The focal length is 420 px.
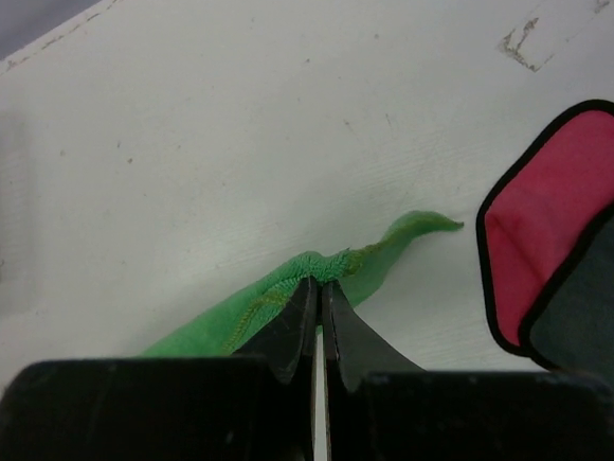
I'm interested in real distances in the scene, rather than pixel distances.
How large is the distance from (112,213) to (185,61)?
0.204 m

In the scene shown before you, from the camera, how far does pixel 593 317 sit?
33.9cm

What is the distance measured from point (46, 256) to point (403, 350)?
1.557 feet

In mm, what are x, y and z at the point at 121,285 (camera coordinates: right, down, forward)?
(-229, 68, 521)

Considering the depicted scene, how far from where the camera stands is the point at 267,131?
0.458 m

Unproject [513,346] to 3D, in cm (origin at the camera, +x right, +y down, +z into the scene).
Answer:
(19.2, 10.7, 37.4)

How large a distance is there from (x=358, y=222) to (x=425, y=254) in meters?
0.074

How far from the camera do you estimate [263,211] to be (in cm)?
45.9

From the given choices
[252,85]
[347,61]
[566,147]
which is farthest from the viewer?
[252,85]

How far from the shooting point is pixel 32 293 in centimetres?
56.8

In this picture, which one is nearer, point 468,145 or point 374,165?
point 468,145

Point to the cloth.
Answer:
(284, 299)

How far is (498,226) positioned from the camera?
0.376 m

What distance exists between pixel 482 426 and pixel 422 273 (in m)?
0.389

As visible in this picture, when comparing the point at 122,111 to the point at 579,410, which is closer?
the point at 579,410

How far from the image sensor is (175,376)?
0.034 metres

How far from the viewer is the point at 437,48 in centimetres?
40.0

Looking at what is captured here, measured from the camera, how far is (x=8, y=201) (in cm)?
58.2
